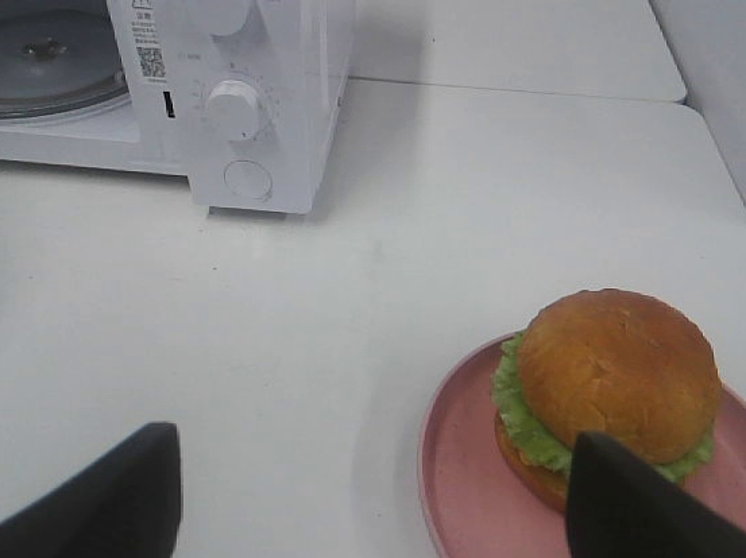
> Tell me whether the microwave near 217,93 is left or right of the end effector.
Left.
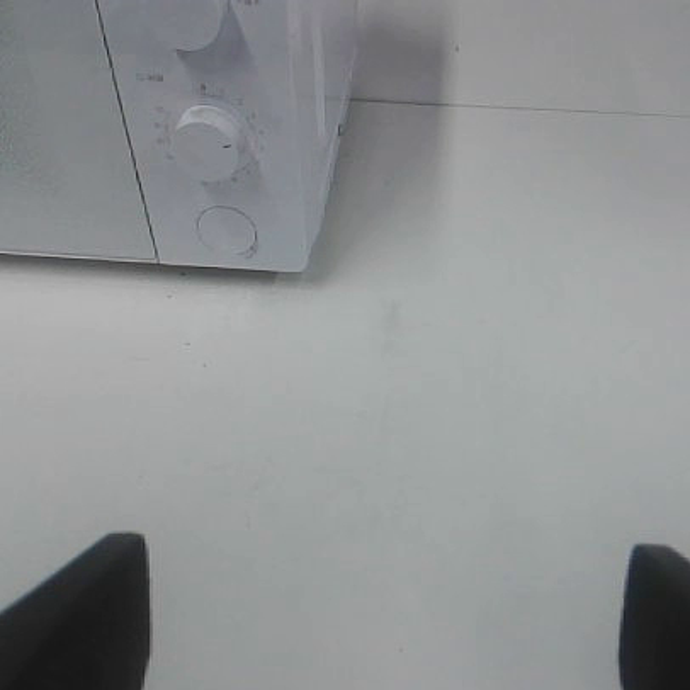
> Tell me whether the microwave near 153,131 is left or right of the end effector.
Left.
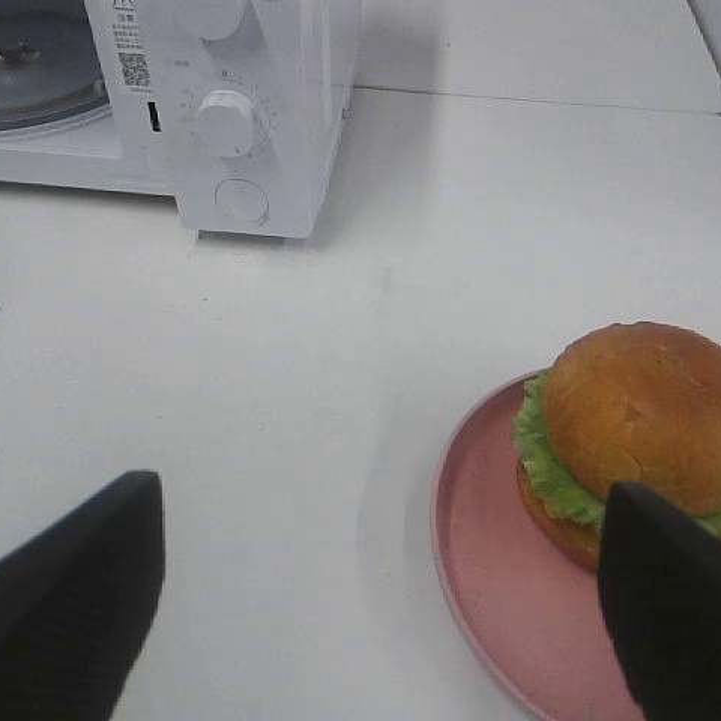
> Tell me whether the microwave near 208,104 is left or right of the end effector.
Left.
